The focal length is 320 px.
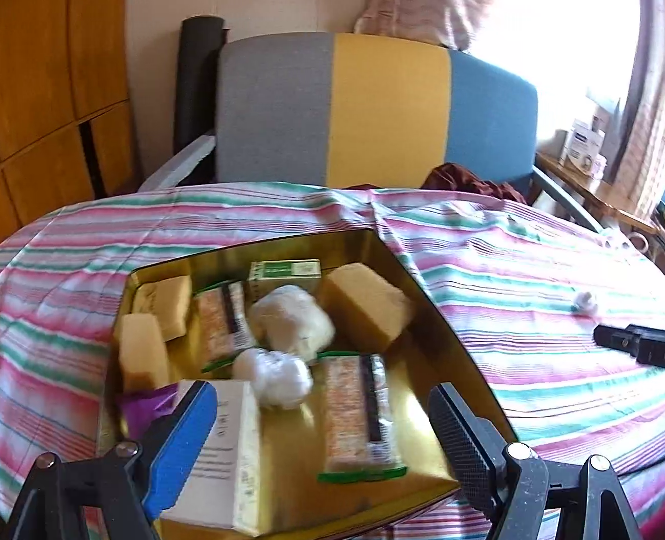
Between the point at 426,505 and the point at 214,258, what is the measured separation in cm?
29.7

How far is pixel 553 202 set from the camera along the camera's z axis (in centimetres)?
133.3

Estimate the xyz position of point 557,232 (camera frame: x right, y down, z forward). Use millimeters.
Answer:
(471, -89, 536)

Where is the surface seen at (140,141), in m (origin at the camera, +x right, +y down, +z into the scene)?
(-0.880, -0.621, 1.183)

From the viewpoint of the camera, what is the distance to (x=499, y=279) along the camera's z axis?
39.8 centimetres

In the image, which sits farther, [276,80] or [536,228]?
[276,80]

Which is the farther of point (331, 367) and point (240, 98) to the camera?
point (240, 98)

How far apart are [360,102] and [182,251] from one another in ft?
2.512

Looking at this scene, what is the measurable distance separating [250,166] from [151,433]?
1028 mm

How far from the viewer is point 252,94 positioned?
0.890 meters

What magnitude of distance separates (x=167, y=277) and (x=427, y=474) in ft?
1.026

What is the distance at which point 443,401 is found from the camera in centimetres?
9.7

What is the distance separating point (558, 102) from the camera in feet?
3.480

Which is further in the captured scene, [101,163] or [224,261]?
[101,163]

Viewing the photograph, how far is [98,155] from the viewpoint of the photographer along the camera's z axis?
0.876m

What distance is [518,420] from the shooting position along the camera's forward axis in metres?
0.221

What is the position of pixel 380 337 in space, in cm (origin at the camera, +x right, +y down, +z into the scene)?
(4.0, 5.6, 25.7)

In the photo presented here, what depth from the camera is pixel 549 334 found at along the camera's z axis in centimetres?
32.1

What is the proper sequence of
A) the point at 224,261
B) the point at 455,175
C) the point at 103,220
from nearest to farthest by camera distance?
the point at 224,261 < the point at 103,220 < the point at 455,175

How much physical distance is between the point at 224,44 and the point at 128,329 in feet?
3.812

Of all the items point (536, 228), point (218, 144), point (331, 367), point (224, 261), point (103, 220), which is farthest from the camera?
point (218, 144)

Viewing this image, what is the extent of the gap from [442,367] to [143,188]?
70.6cm

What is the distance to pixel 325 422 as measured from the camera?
207mm
